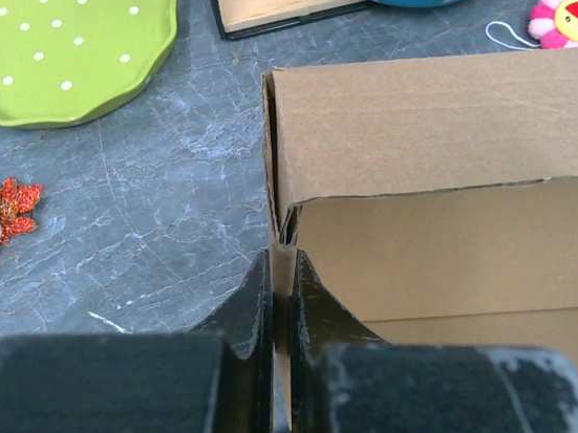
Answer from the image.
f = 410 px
- Measure how far the surface at column 394, row 286 and the surface at column 33, row 327 are from each other. (in cm) Number only.
= 22.8
- Measure how far the surface at column 361, row 107 and the surface at column 338, row 330 are from each other. (in cm) Number only.
= 5.8
- Measure how far the surface at column 455, row 120 and the surface at column 286, row 24 are from each other. (in cm) Number only.
= 27.1
- Please tell me the depth of the surface at column 455, row 120 as seen from the camera. (in cm) Number only.
= 10.3
